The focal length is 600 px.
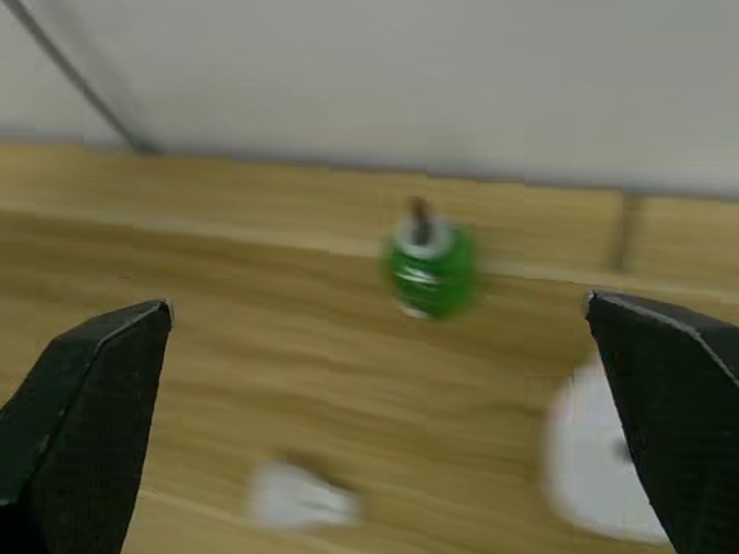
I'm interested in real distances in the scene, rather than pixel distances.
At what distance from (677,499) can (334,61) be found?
245 mm

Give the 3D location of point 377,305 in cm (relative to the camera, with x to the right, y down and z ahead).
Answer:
(0.3, 1.4, 30.6)

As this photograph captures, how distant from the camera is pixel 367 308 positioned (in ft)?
1.00

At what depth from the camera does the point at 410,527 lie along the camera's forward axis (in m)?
0.26

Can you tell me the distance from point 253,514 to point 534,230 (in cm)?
19.2

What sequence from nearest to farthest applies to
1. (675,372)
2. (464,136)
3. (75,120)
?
(675,372) → (464,136) → (75,120)

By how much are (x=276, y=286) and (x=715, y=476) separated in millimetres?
268

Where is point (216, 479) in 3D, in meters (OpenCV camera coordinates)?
(-0.073, 0.097, 0.284)

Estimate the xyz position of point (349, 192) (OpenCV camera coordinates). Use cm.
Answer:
(-1.2, -4.8, 34.0)

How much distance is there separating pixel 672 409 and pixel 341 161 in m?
0.29

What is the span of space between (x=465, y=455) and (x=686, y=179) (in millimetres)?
172

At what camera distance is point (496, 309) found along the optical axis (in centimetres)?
29.1

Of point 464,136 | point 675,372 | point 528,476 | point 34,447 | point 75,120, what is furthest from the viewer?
point 75,120

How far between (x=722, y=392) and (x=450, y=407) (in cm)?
21.0

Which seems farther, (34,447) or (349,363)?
(349,363)

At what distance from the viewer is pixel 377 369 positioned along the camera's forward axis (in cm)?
29.1

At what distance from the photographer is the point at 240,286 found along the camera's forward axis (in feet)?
1.08

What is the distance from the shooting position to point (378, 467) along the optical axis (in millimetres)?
272

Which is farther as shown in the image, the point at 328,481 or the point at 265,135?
the point at 265,135

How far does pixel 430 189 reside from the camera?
32.9 centimetres

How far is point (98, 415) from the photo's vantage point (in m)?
0.07

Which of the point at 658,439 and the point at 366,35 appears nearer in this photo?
the point at 658,439

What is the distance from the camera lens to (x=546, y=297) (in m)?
0.29
